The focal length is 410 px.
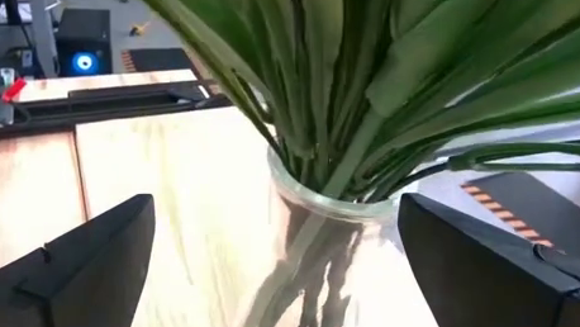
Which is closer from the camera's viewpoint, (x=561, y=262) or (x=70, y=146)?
(x=561, y=262)

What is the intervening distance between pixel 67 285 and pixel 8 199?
49.5 cm

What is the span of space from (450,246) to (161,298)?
1.188ft

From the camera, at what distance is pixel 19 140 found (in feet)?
1.79

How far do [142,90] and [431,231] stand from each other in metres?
0.66

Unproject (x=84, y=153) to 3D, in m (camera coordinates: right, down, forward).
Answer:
(-0.284, -0.013, 0.543)

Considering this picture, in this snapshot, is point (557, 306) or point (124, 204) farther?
point (124, 204)

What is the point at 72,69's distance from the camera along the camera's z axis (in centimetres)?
171.6

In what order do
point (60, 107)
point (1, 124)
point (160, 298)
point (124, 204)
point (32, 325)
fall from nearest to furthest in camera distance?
point (32, 325), point (124, 204), point (160, 298), point (1, 124), point (60, 107)

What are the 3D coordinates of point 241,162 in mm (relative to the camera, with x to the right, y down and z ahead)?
(-71, -1, 592)

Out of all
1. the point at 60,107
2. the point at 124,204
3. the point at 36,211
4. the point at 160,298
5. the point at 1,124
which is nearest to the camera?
the point at 124,204

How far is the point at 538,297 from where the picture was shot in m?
0.07

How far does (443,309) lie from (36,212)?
480 millimetres

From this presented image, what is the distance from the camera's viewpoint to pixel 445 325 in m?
0.10

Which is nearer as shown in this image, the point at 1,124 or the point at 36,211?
the point at 36,211

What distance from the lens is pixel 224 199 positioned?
0.52 m

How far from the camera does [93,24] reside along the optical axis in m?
1.81

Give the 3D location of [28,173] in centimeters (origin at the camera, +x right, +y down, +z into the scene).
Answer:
(-33.4, 1.3, 49.5)

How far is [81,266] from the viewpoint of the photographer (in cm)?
6.4

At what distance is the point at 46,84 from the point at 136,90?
6.17 inches

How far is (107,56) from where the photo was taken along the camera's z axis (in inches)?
69.56

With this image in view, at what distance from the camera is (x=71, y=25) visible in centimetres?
176.5

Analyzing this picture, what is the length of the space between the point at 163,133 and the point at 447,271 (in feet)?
1.89
